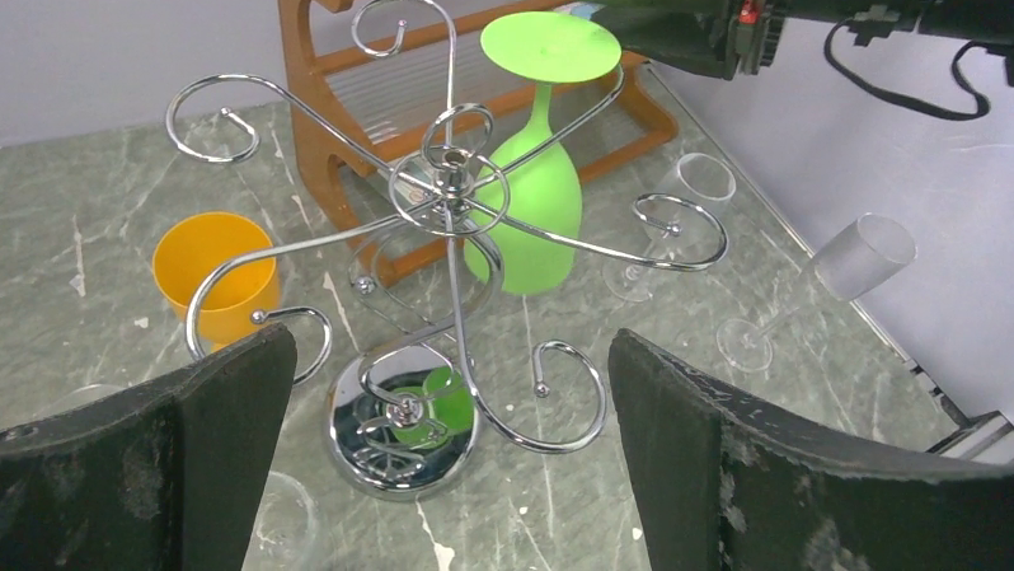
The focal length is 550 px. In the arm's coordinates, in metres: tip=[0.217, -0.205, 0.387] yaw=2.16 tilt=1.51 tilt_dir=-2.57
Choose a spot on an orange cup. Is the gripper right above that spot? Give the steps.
Orange cup: pixel (219, 234)
Where the gripper would land: (378, 548)
Error right in the picture ≈ -0.149 m
Error up in the picture ≈ 0.191 m
Picture right, in the arm's axes = (cos(yaw), sin(yaw)) = (cos(2.16), sin(2.16)) = (-0.556, 0.831)
Picture up, in the arm's axes = (-sin(yaw), cos(yaw)) = (-0.831, -0.556)
Move = error right × picture right + error up × picture up = -0.149 × (-0.556, 0.831) + 0.191 × (-0.831, -0.556) = (-0.076, -0.230) m
Target = tip + move = (0.217, -0.205) + (-0.076, -0.230) = (0.141, -0.435) m
Distance to move = √((-0.076)² + (-0.230)²) = 0.242 m
Lined up (within 0.02 m)? 0.242 ≥ 0.02, so no
